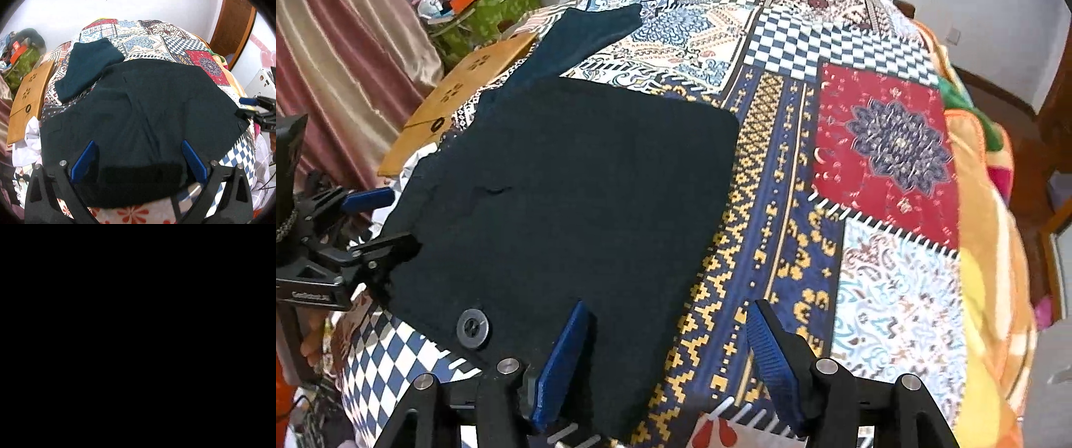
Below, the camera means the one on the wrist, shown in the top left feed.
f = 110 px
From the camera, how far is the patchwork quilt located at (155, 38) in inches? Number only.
14.3
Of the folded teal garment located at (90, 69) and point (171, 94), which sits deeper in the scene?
folded teal garment located at (90, 69)
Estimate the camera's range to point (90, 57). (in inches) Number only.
13.9
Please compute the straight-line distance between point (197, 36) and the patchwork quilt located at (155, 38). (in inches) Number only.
13.0
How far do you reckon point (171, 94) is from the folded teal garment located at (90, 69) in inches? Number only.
10.9
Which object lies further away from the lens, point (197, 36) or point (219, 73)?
point (197, 36)
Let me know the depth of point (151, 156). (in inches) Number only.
4.5
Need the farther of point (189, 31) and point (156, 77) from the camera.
point (189, 31)
